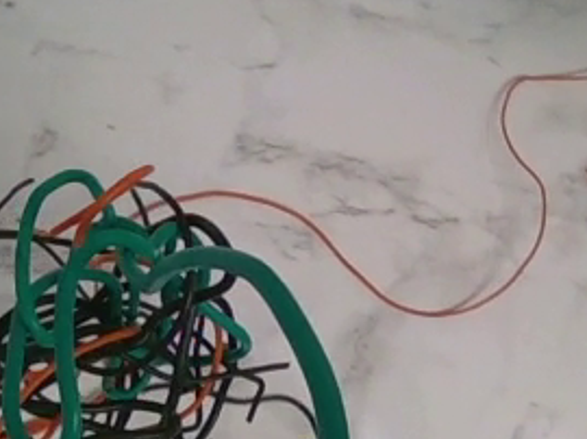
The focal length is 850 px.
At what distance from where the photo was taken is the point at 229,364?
33.4cm

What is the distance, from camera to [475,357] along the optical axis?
0.412 m

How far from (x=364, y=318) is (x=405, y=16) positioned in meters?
0.156

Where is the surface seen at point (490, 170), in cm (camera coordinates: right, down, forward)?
(10.3, -2.5, 43.9)

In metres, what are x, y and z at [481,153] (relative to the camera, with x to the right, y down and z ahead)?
(0.098, -0.034, 0.439)

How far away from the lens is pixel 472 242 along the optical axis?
1.393 ft

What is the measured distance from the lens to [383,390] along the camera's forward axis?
383mm

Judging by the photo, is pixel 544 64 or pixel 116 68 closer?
pixel 116 68

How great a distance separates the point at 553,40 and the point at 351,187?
6.88 inches

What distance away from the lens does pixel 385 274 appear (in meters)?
0.395

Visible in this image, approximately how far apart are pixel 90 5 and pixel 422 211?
17.9 centimetres

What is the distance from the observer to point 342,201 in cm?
39.0

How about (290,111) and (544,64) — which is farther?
(544,64)

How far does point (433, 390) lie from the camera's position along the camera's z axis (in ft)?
1.301

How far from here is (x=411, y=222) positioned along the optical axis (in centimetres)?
40.8

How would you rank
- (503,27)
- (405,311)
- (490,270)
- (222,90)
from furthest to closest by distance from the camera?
(503,27) → (490,270) → (405,311) → (222,90)

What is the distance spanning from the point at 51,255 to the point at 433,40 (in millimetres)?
227
